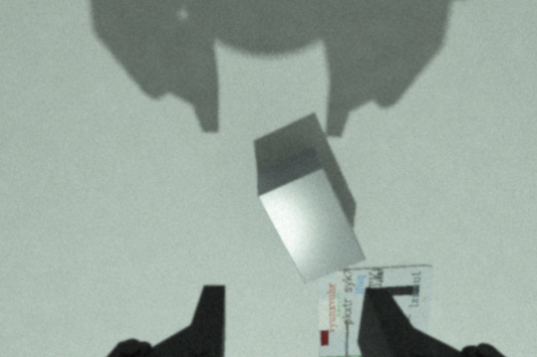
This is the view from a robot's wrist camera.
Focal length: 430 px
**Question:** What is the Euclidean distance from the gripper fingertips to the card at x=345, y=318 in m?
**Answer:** Approx. 0.100 m

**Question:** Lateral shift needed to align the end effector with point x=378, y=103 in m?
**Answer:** 0.040 m right

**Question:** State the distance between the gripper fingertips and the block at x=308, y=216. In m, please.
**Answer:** Approx. 0.048 m

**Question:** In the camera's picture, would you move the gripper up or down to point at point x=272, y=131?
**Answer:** Up

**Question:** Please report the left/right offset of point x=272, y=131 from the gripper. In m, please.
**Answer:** 0.002 m left

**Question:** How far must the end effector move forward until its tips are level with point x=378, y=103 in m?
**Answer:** Approx. 0.070 m

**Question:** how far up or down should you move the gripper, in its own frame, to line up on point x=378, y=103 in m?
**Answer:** 0.046 m up

